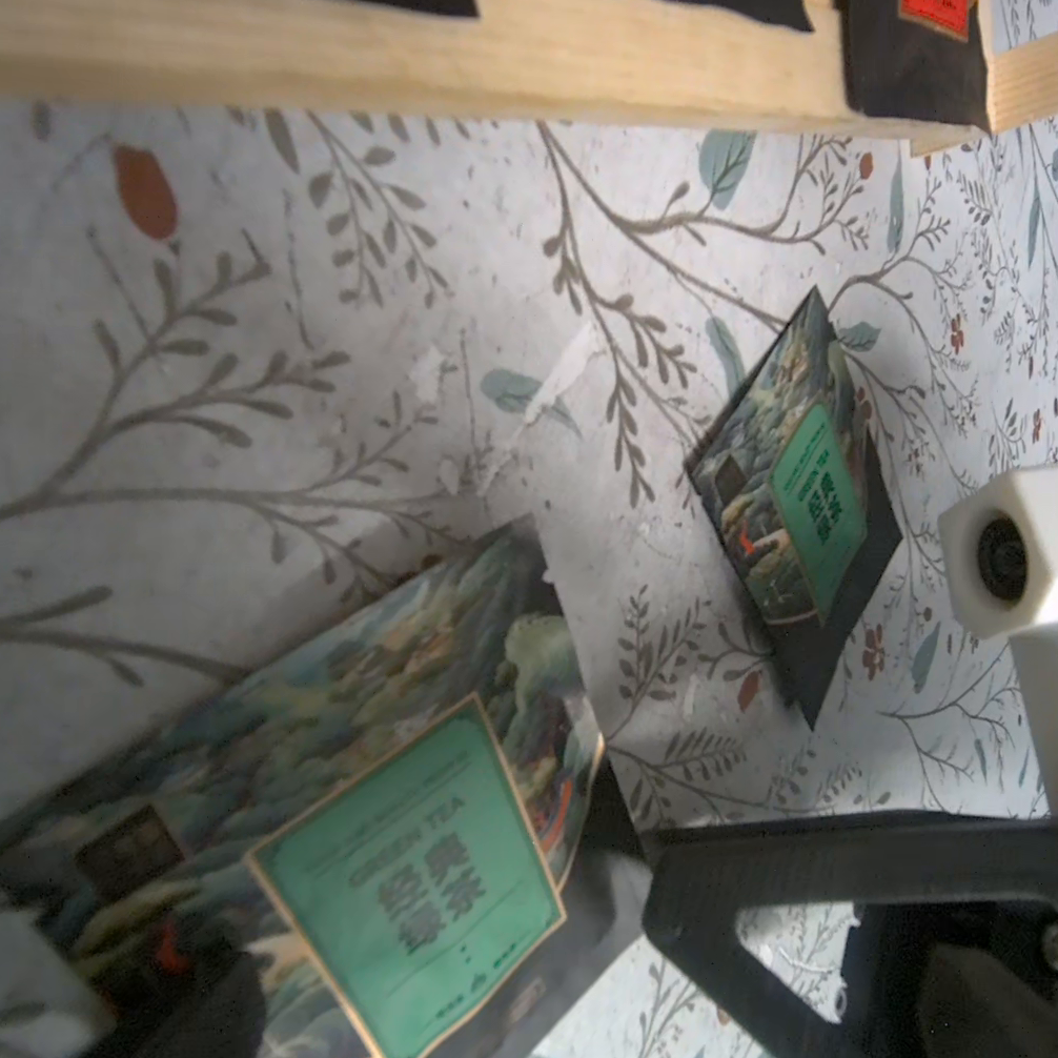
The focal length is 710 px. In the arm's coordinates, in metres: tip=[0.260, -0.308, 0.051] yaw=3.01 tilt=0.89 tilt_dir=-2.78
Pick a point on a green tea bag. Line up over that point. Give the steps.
Green tea bag: pixel (392, 884)
Going straight down, the gripper lands at: (449, 905)
Error right in the picture: about -0.010 m
Error up in the picture: about 0.007 m
Picture right, in the arm's axes = (cos(yaw), sin(yaw)) = (cos(3.01), sin(3.01)) = (-0.991, 0.131)
Picture up, in the arm's axes = (-sin(yaw), cos(yaw)) = (-0.131, -0.991)
Move = error right * picture right + error up * picture up = -0.010 * (-0.991, 0.131) + 0.007 * (-0.131, -0.991) = (0.009, -0.008) m
Goal = tip + move = (0.260, -0.308) + (0.009, -0.008) = (0.269, -0.316) m
Distance to move = sqrt(0.009^2 + (-0.008)^2) = 0.012 m
Lined up before the move (within 0.02 m)? 0.012 < 0.02, so yes
